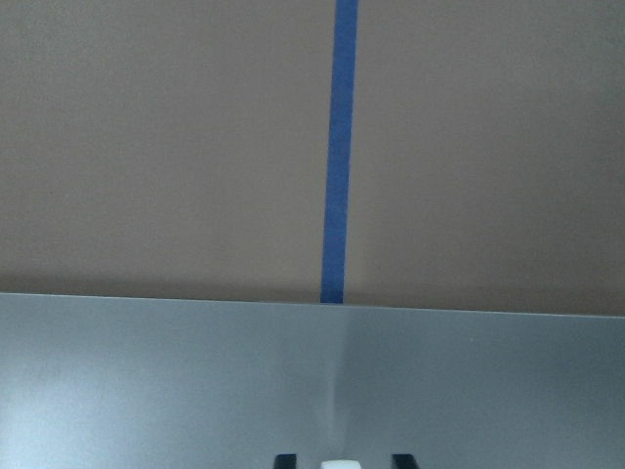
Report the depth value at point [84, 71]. Roughly 19.8 cm.
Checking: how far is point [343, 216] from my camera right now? 19.9 cm or so.
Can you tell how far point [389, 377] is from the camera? Point [389, 377] sits about 18.8 cm away.
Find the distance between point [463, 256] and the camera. That's 20.0 cm.
